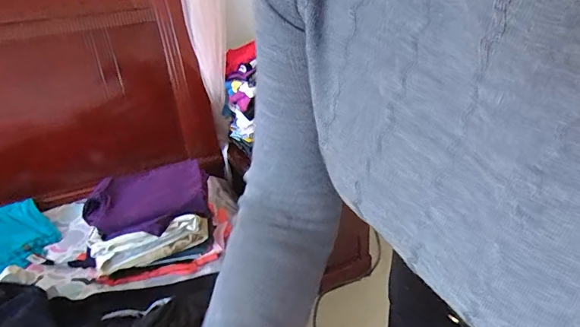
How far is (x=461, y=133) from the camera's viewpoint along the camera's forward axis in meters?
0.212

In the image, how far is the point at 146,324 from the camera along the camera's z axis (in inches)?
26.94

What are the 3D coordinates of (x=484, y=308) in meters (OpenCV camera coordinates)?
(0.103, 0.076, 0.224)

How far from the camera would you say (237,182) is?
137.5cm

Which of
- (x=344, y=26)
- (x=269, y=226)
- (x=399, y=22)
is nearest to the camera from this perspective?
(x=399, y=22)

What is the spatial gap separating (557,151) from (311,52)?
5.98 inches

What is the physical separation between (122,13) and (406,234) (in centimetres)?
106.4

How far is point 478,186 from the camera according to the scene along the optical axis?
210 mm

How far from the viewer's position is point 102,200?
3.322 feet

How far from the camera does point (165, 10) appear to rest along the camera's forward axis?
1163mm

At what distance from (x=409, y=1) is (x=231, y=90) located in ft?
3.407

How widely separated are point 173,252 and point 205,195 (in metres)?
0.150

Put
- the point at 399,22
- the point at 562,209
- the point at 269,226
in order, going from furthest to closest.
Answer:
1. the point at 269,226
2. the point at 399,22
3. the point at 562,209

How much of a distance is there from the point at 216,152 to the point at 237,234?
99.3cm

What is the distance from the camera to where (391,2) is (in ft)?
0.746

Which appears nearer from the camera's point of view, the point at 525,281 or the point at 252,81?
the point at 525,281

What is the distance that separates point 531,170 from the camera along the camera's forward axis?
0.185 m

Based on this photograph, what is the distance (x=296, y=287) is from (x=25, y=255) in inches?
40.16

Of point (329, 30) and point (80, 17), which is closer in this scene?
point (329, 30)

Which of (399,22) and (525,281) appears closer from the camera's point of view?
(525,281)

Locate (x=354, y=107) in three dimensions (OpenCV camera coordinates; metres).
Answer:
(0.041, -0.035, 0.265)

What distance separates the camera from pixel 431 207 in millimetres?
239

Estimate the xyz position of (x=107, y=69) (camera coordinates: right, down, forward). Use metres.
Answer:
(-0.507, -0.260, 1.177)
